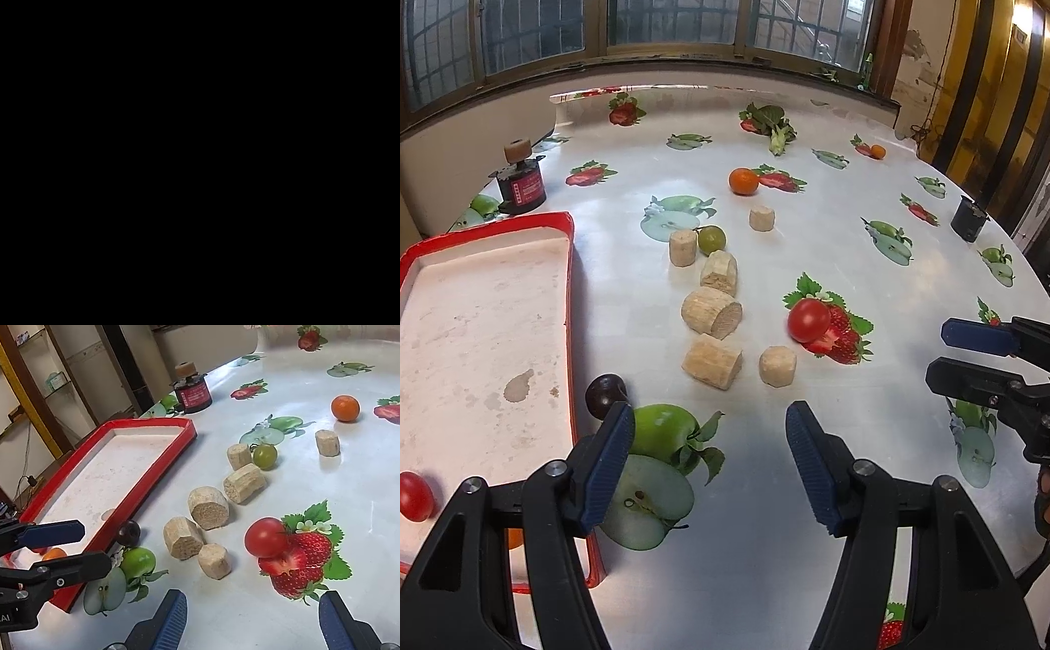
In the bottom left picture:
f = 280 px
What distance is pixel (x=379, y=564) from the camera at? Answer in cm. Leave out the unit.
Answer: 16.9
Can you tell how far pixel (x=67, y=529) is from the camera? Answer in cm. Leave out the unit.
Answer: 21.9
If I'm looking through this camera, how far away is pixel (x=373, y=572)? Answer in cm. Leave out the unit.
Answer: 16.7
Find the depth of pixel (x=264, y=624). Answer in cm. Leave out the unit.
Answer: 17.4
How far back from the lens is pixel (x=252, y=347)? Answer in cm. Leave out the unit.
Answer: 158.7
